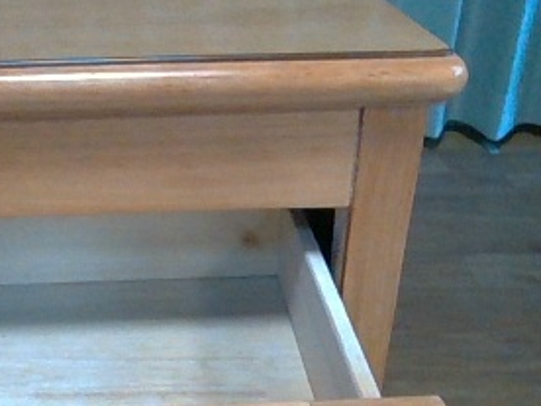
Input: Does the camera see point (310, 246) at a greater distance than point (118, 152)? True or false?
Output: true
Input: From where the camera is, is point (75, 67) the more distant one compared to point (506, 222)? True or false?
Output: false
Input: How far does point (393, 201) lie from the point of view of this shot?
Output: approx. 473 mm
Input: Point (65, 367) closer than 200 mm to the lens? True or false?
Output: false
